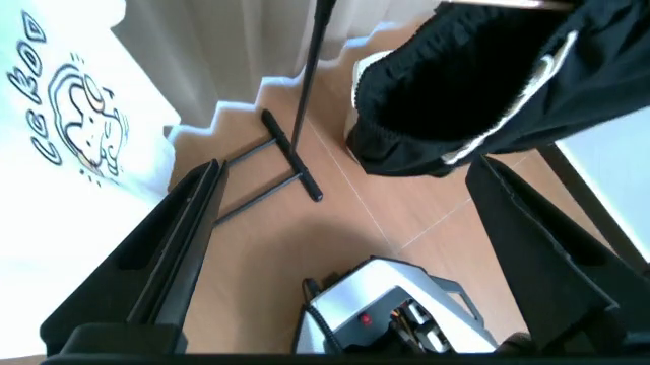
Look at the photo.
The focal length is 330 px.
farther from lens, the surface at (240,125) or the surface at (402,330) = The surface at (240,125).
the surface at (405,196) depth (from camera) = 4.4ft.
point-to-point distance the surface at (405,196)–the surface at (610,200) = 2.7ft.
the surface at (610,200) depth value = 4.3ft.
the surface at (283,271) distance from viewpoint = 3.9ft.
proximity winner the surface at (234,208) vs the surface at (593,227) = The surface at (234,208).
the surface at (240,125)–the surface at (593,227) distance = 5.1ft.
